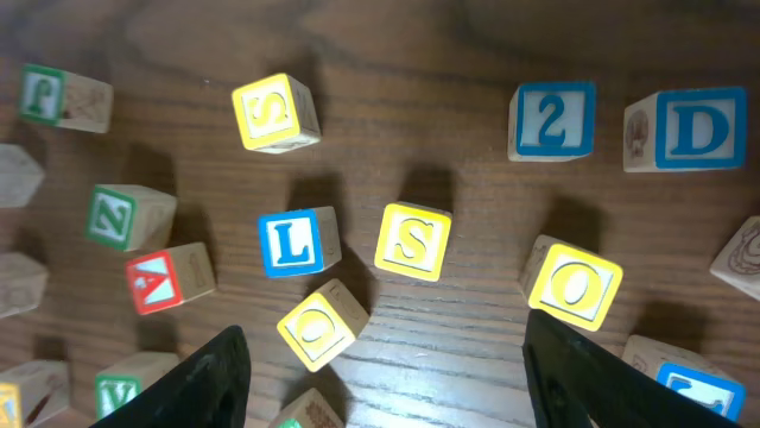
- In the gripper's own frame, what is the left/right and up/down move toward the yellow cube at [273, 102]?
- left: 1.9 in / up: 1.7 in
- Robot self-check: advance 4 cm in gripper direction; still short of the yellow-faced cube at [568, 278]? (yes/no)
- yes
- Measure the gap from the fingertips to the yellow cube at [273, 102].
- 5.2 in
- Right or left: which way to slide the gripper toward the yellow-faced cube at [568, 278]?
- right
